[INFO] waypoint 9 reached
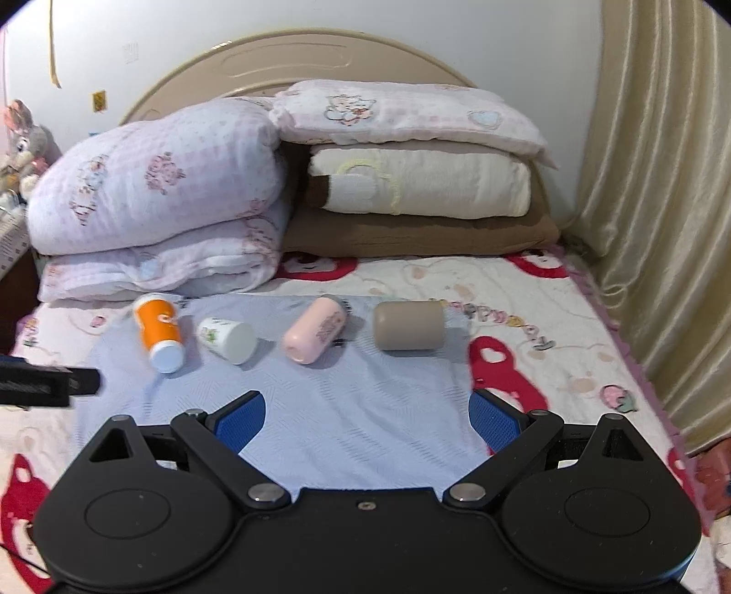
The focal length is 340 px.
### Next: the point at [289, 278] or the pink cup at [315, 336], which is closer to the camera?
The pink cup at [315, 336], it seems.

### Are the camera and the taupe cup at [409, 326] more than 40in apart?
nope

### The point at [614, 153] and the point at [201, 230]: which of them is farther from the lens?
I think the point at [614, 153].

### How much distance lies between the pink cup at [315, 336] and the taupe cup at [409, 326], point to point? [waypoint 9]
Best guess: 5.5in.

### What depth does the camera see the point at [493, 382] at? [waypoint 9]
Its depth is about 20.7in.

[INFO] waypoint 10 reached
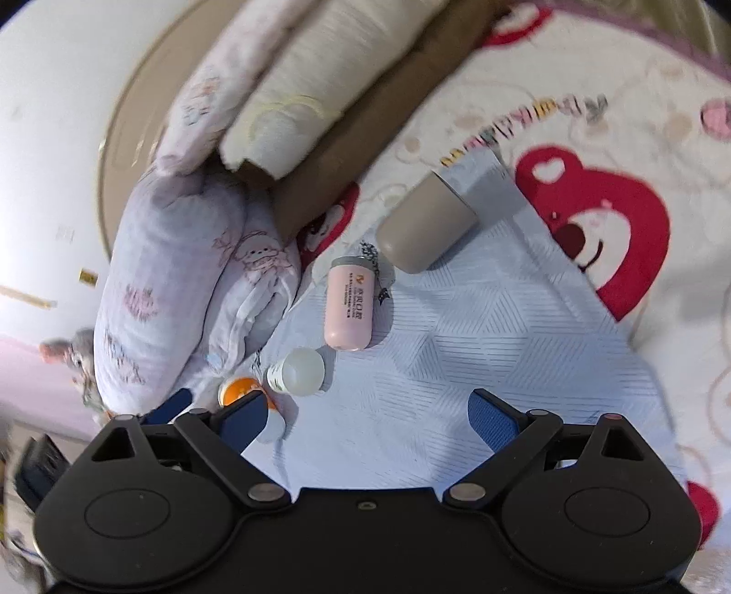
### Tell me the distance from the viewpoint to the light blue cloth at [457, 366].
Approximately 13.3in.

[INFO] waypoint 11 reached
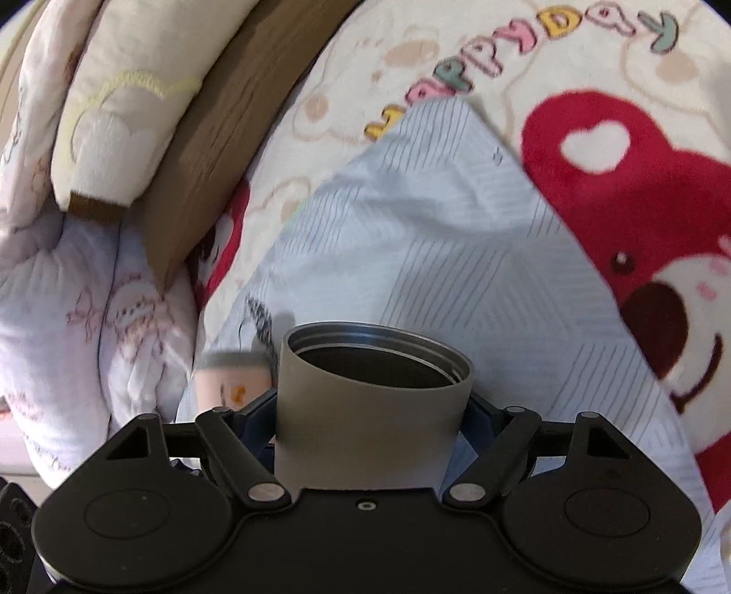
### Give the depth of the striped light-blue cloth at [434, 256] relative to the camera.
Estimated at 7.1in.

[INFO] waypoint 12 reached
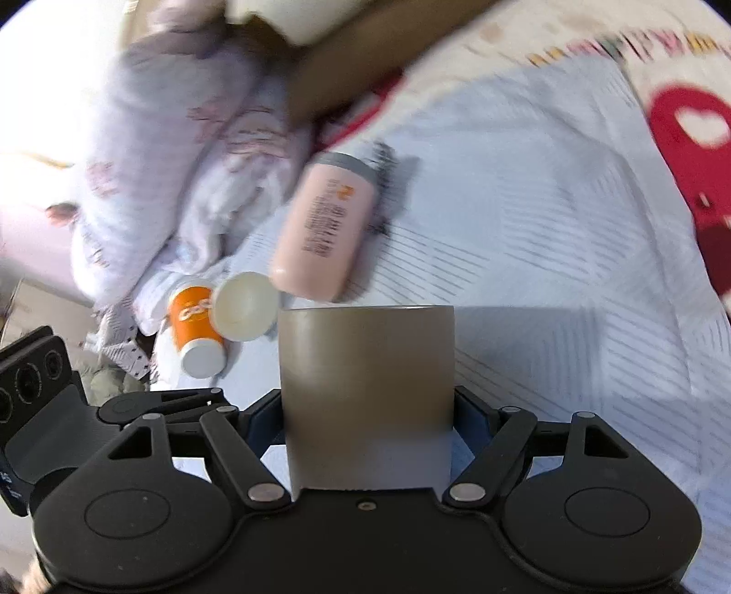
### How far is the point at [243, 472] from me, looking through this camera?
Somewhere near 2.5in.

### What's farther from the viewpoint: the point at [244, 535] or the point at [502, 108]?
The point at [502, 108] lies farther out.

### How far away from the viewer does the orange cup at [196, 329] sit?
15.7in, roughly.

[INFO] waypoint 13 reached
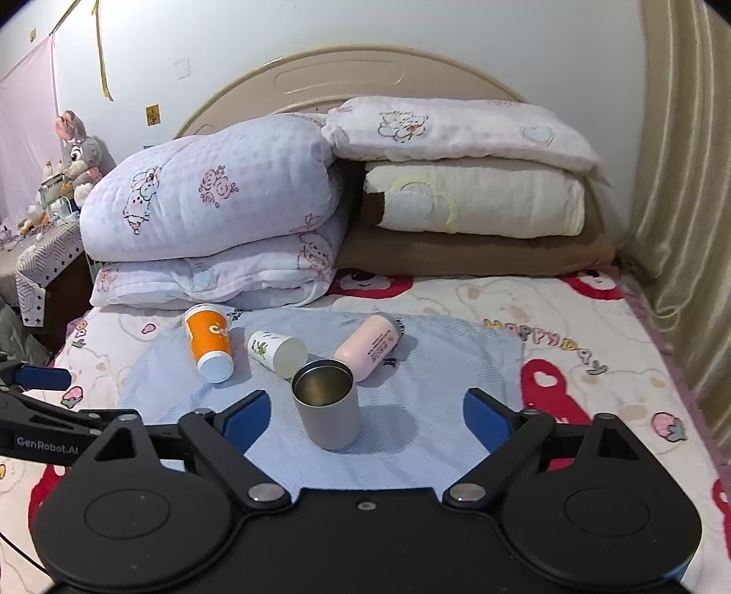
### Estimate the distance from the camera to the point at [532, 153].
The camera is 22.6in from the point at [532, 153].

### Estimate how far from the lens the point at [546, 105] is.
Looks like 32.9in.

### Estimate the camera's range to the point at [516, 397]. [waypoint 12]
It's 5.9in away.

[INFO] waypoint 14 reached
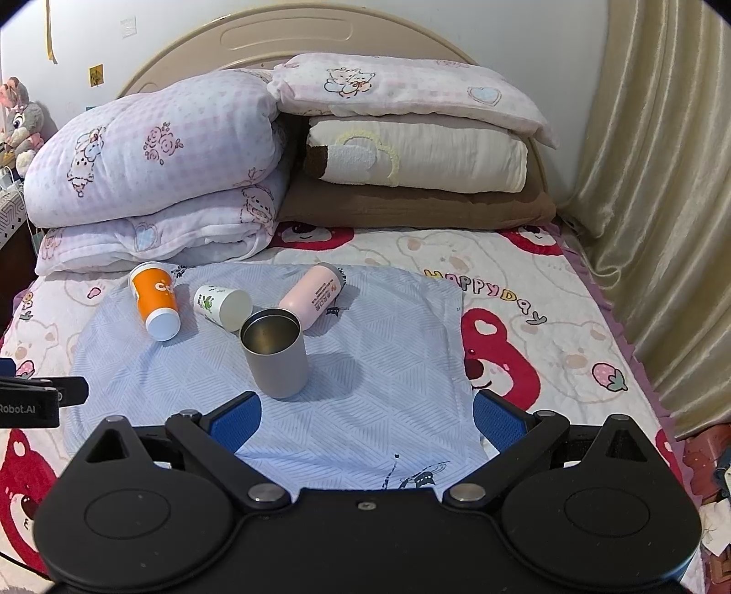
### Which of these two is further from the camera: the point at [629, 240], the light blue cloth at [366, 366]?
The point at [629, 240] lies farther out.

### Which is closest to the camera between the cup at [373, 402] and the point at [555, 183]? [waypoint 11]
The cup at [373, 402] is the nearer one.

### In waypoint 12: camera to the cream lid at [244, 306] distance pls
12.8in, roughly.

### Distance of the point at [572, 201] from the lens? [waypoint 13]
It's about 23.4in away.

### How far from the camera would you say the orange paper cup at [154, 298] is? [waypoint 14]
I'd estimate 18.8in.

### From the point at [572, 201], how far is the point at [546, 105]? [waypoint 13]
About 20.9in.

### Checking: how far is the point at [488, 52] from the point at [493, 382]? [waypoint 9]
roughly 40.0in

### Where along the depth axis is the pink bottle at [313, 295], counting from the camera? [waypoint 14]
The pink bottle at [313, 295] sits about 20.0in away.

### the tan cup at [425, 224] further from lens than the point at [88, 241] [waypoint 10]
nope

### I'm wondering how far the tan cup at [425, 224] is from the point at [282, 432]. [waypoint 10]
Approximately 15.5in.

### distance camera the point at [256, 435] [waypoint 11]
It's 4.2in away.

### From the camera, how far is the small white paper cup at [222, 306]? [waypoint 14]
Roughly 18.8in.

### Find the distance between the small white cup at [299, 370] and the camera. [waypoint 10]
It's about 18.6in away.

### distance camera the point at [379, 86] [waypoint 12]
About 15.5in.

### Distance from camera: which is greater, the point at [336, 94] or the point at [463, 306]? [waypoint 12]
The point at [336, 94].

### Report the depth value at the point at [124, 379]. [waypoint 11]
It's about 14.5in away.

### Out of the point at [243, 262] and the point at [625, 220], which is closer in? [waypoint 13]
The point at [243, 262] is nearer the lens.

